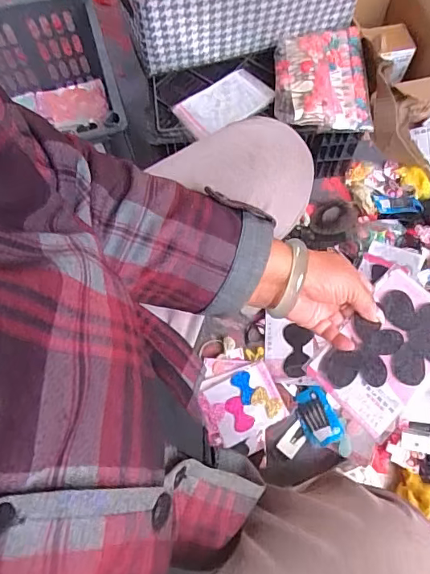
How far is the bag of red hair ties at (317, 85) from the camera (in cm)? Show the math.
Endpoints: (327, 30), (327, 131)
Real size ≈ 17.7 cm
Size in pixels = 131 − 30 = 101 px
Focal length ≈ 470 px
Depth = focal length × real size / size in pixels = 470 × 17.7 / 101 = 82.4 cm
